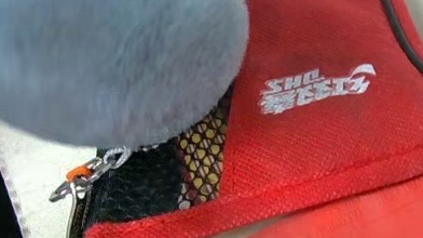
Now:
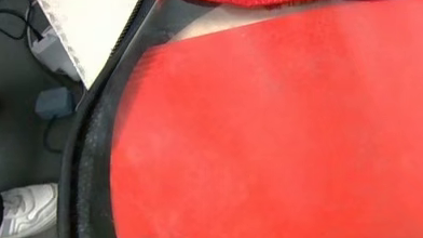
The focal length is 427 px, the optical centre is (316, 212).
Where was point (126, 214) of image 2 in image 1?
out of view
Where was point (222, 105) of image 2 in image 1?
out of view
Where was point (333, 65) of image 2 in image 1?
out of view
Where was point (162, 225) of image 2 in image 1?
out of view
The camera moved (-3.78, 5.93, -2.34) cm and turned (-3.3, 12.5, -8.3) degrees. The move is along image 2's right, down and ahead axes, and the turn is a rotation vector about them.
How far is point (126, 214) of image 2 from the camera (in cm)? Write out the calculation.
In image 1: out of view, so can't triangulate
Depth ≈ 10.5 cm
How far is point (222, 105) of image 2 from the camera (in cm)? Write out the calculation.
In image 1: out of view, so can't triangulate
Depth ≈ 12.1 cm
